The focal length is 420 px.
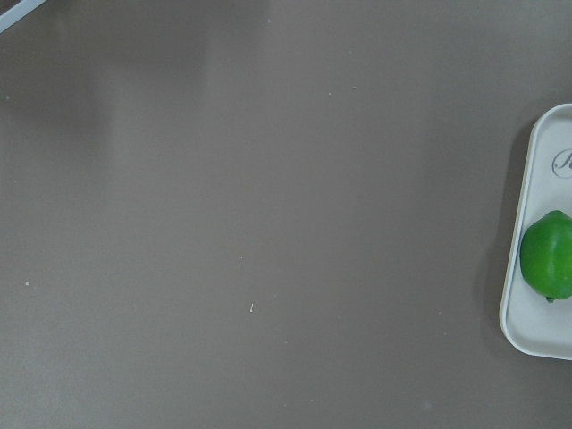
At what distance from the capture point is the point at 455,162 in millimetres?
361

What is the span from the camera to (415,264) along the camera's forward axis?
0.36m

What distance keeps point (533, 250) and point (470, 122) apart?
119 mm

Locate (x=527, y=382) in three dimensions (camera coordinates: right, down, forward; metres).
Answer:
(0.216, 0.149, 0.371)

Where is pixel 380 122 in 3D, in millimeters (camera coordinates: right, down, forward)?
(80, -81, 356)

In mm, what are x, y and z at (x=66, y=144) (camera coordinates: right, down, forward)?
(-181, -60, 343)

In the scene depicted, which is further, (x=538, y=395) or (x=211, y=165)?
(x=538, y=395)

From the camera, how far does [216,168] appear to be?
350 millimetres

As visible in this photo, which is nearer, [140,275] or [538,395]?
[140,275]

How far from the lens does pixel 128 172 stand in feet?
1.14

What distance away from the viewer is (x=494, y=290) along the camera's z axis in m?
0.37

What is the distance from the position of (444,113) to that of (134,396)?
0.36 meters

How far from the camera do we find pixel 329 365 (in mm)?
361

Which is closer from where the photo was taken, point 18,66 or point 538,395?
point 18,66

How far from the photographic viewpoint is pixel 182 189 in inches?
13.74

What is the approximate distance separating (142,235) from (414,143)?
0.800ft

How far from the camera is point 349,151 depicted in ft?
1.17

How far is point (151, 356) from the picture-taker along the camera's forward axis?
1.155 feet

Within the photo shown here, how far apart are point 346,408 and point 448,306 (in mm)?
127

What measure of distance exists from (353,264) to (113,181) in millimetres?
213

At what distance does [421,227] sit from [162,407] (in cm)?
27.1
